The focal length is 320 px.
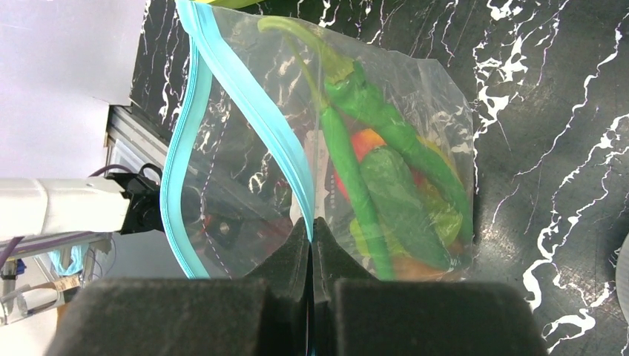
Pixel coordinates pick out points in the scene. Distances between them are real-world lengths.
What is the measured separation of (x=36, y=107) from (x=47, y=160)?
0.370 feet

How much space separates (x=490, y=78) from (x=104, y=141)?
74.7cm

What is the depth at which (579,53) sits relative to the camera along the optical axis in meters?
0.267

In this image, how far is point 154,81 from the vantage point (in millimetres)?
595

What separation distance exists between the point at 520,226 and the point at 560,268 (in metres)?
0.048

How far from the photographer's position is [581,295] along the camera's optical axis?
283 millimetres

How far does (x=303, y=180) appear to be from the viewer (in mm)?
86

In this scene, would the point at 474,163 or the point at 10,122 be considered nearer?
the point at 474,163

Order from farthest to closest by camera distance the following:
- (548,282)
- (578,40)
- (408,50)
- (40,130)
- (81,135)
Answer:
1. (81,135)
2. (40,130)
3. (408,50)
4. (548,282)
5. (578,40)

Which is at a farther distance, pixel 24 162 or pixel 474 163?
pixel 24 162

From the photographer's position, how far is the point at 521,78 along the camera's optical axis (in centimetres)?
29.1

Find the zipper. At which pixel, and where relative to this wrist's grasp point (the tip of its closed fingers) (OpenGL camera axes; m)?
(245,96), offset (-0.017, 0.042, 0.062)

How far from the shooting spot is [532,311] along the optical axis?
0.304 meters

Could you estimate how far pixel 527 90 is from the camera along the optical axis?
28.9 cm

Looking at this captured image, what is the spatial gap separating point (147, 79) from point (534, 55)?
612 millimetres

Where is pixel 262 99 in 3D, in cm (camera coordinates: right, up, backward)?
(-1.5, 2.3, -9.0)

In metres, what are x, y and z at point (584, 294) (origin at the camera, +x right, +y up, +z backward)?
(0.239, -0.101, -0.282)

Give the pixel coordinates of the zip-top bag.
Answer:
(415,96)

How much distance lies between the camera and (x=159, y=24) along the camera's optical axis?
568mm
